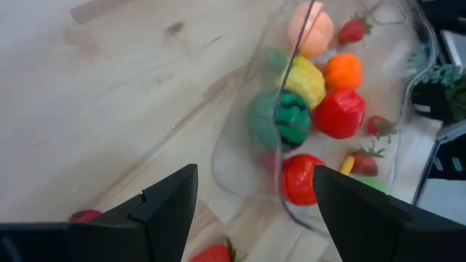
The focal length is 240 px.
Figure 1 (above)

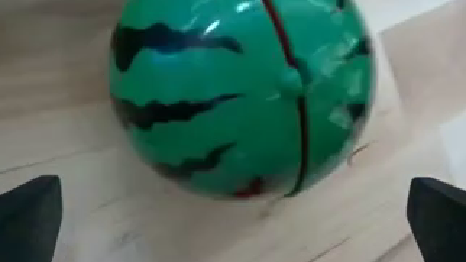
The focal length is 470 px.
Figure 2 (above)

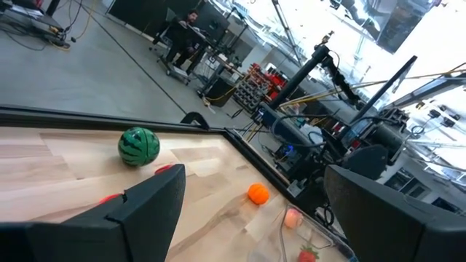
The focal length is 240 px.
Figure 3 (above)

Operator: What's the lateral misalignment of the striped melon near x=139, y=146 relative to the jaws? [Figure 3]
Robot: 5.9 inches left
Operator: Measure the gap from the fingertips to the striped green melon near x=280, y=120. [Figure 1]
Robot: ~4.1 inches
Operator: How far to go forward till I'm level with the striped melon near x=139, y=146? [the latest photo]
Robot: ~8.6 inches
